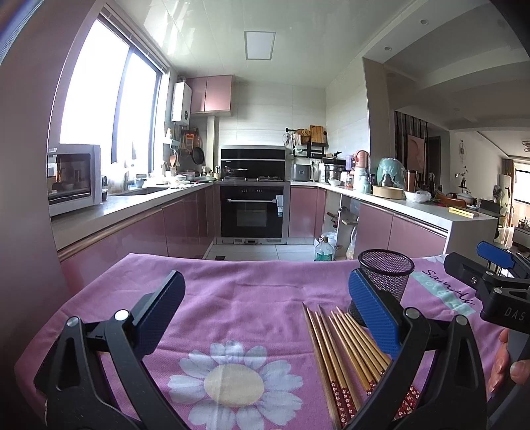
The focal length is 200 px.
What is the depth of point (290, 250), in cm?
236.1
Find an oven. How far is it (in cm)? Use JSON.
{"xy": [254, 209], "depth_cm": 241.0}
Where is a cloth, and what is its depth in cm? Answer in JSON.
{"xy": [232, 362], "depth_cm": 18.0}
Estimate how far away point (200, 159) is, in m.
2.67
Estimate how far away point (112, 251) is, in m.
0.53
